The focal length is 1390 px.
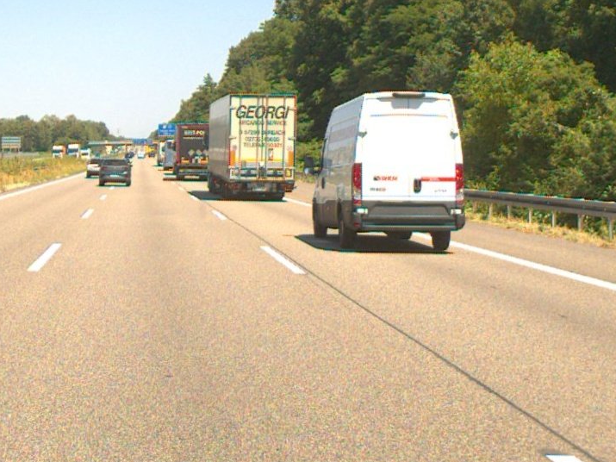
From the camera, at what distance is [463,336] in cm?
1285

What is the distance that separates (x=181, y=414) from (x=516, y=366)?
3.30 meters

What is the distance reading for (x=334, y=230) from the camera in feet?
90.8

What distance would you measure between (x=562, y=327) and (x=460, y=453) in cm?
614

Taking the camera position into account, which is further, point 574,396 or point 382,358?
point 382,358

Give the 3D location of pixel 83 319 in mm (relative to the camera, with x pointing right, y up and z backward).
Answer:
(-2209, -835, -13618)

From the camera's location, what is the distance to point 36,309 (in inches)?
568

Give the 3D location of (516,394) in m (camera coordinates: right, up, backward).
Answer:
(1.40, -1.05, -9.71)

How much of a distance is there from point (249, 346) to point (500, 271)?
921cm

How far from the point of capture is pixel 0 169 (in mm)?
72307

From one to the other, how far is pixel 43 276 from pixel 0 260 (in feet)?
9.05

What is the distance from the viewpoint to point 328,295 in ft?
54.4

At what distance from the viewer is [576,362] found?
1132 cm

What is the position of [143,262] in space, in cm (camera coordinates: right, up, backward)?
(-253, -47, -2136)

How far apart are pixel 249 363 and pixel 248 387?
89cm

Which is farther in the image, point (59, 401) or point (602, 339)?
point (602, 339)

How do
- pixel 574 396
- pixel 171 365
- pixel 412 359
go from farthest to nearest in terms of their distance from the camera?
pixel 412 359 → pixel 171 365 → pixel 574 396

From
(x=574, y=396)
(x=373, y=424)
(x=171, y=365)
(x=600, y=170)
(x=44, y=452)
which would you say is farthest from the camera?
(x=600, y=170)

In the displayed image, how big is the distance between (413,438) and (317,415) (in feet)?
2.68

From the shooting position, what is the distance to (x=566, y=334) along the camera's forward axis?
43.3ft

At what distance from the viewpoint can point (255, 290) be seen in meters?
16.9

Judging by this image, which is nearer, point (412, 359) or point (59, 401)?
point (59, 401)

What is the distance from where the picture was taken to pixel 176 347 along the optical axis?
11.7 m
